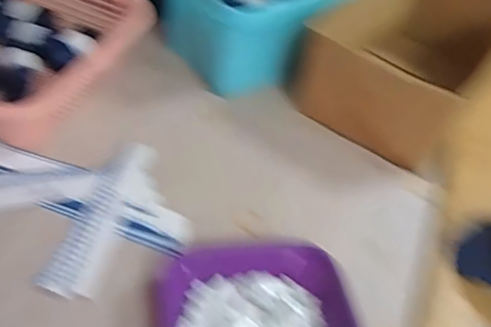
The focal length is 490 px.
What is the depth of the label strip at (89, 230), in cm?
57.1
